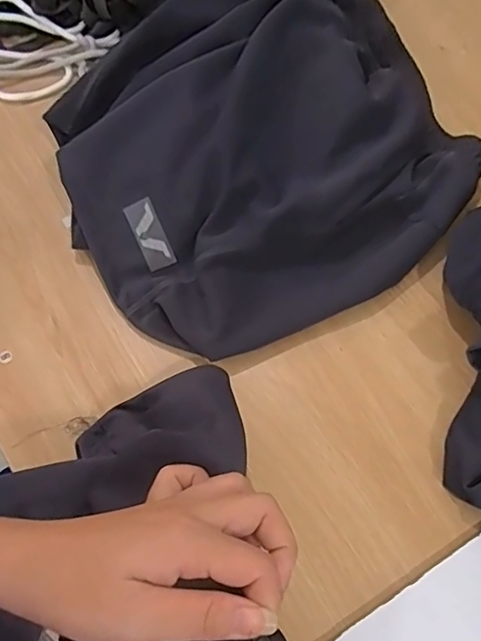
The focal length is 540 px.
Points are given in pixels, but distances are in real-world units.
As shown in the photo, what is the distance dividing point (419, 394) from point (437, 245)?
0.486 feet

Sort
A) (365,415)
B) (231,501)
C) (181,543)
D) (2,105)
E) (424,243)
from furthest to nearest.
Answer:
(2,105) > (424,243) > (365,415) > (231,501) > (181,543)

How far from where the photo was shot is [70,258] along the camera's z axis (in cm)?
50.8

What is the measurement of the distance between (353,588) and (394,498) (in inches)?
2.97

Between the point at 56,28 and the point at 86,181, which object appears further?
the point at 56,28

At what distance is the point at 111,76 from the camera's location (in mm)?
490

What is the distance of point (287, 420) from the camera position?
431mm

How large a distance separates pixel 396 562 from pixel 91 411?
0.269m

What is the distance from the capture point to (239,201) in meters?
0.467

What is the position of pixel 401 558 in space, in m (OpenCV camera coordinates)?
(0.122, 0.181, 0.383)

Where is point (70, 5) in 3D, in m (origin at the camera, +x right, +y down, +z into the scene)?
(-0.171, -0.315, 0.607)

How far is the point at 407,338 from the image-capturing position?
46.5 cm

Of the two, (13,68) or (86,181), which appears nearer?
(86,181)

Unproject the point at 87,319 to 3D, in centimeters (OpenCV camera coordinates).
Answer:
(-13.3, 0.1, 48.1)

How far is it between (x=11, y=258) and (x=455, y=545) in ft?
1.485

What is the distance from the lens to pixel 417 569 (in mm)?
378

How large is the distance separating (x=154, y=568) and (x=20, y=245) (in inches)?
15.03

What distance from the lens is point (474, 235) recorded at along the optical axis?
0.466 meters

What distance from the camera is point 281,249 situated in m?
0.477

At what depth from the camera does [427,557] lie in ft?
1.253

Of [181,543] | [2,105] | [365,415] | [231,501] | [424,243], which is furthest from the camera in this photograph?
[2,105]

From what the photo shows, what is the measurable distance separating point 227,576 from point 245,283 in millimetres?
285

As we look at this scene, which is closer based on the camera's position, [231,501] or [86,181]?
[231,501]
